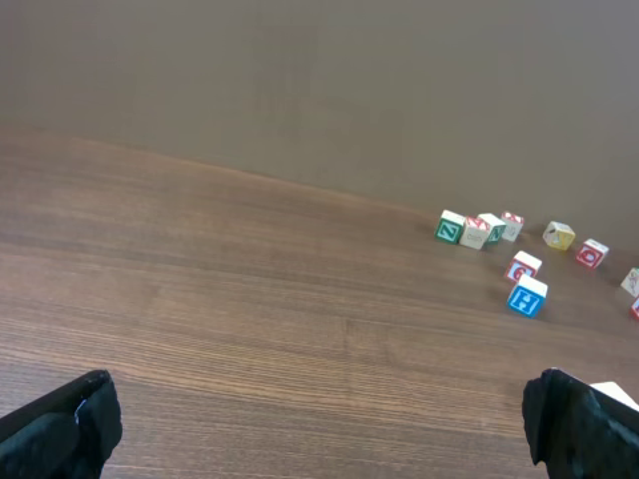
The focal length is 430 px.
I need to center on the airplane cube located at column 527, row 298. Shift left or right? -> Pretty sure it's right.
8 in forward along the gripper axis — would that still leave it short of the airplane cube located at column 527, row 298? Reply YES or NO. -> YES.
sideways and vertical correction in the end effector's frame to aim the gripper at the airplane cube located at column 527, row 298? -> The gripper should go 8.3 in to the right and 7.3 in down.
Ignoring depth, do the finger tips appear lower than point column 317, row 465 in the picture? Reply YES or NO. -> NO.
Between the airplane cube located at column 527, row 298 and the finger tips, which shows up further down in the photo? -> The finger tips are further down in the photo.
